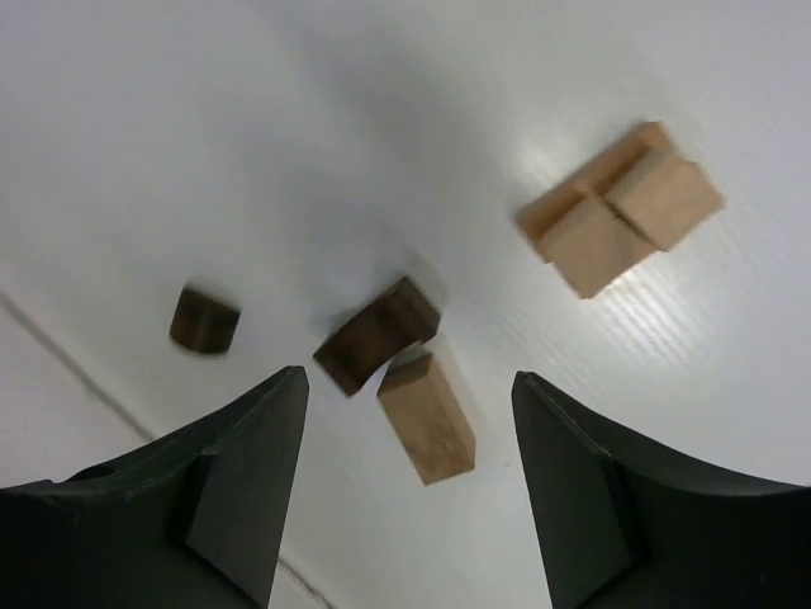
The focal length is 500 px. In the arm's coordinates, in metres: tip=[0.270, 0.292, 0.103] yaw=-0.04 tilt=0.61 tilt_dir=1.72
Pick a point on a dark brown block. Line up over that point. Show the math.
Dark brown block: pixel (398, 320)
Going straight down, the gripper lands at: (438, 293)
Error right in the picture: about -0.018 m
Error up in the picture: about -0.010 m
Picture right, in the arm's axes = (cos(yaw), sin(yaw)) = (cos(-0.04), sin(-0.04)) = (0.999, -0.040)
Picture up, in the arm's axes = (-sin(yaw), cos(yaw)) = (0.040, 0.999)
Move = error right * picture right + error up * picture up = -0.018 * (0.999, -0.040) + (-0.010) * (0.040, 0.999) = (-0.018, -0.009) m
New position = tip + move = (0.270, 0.292) + (-0.018, -0.009) = (0.252, 0.283) m
Distance to move = sqrt((-0.018)^2 + (-0.009)^2) = 0.02012 m
Lined up before the move (within 0.02 m)? 0.02012 >= 0.02, so no
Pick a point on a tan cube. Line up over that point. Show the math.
Tan cube: pixel (415, 393)
Going straight down, the gripper lands at: (438, 293)
Error right in the picture: about -0.009 m
Error up in the picture: about -0.045 m
Picture right, in the arm's axes = (cos(yaw), sin(yaw)) = (cos(-0.04), sin(-0.04)) = (0.999, -0.040)
Picture up, in the arm's axes = (-sin(yaw), cos(yaw)) = (0.040, 0.999)
Move = error right * picture right + error up * picture up = -0.009 * (0.999, -0.040) + (-0.045) * (0.040, 0.999) = (-0.011, -0.045) m
New position = tip + move = (0.270, 0.292) + (-0.011, -0.045) = (0.259, 0.247) m
Distance to move = sqrt((-0.011)^2 + (-0.045)^2) = 0.046 m
Lined up before the move (within 0.02 m)? 0.046 >= 0.02, so no
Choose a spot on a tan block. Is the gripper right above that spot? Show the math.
Tan block: pixel (665, 196)
Going straight down, the gripper lands at: (438, 293)
Error right in the picture: about 0.094 m
Error up in the picture: about 0.051 m
Picture right, in the arm's axes = (cos(yaw), sin(yaw)) = (cos(-0.04), sin(-0.04)) = (0.999, -0.040)
Picture up, in the arm's axes = (-sin(yaw), cos(yaw)) = (0.040, 0.999)
Move = error right * picture right + error up * picture up = 0.094 * (0.999, -0.040) + 0.051 * (0.040, 0.999) = (0.096, 0.047) m
New position = tip + move = (0.270, 0.292) + (0.096, 0.047) = (0.366, 0.339) m
Distance to move = sqrt(0.096^2 + 0.047^2) = 0.107 m
Lined up (within 0.02 m)? 0.107 >= 0.02, so no
